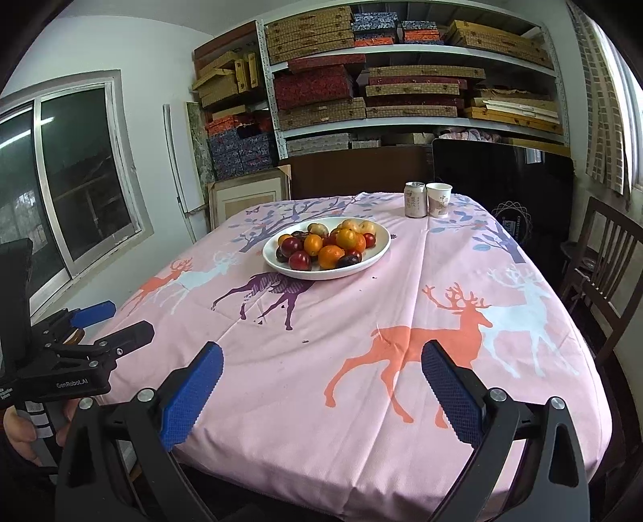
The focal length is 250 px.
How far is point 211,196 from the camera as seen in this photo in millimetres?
1614

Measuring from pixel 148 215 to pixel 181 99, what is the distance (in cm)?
90.5

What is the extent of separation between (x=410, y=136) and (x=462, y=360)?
4.562 ft

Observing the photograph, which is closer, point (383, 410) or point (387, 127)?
point (383, 410)

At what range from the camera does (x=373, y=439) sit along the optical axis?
0.582ft

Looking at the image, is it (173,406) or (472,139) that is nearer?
(173,406)

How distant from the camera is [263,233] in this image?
68.4 cm

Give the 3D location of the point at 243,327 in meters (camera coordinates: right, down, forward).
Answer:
(-0.119, 0.080, 0.351)

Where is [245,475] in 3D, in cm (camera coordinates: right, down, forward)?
(-7.1, 18.6, 16.3)

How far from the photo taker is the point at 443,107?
3.378ft

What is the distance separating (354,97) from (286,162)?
0.591 meters

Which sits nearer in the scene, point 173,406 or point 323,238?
point 173,406

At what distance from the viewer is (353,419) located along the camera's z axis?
0.199 m

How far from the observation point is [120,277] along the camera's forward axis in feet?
3.457

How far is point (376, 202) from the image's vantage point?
30.10 inches

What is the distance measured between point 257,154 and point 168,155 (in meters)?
0.632

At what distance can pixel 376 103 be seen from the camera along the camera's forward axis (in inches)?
45.41

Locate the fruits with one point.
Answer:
[327,243]
